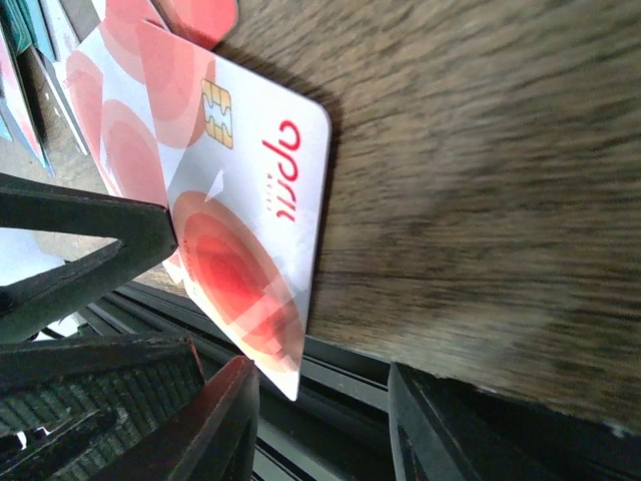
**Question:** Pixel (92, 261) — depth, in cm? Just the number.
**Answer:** 11.2

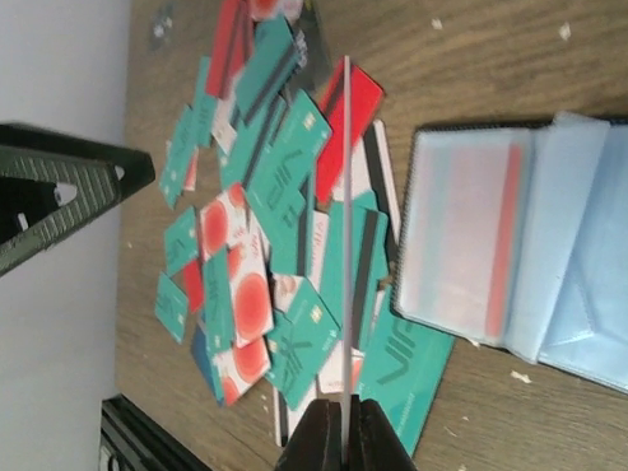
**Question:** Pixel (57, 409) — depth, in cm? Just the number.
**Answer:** 74.0

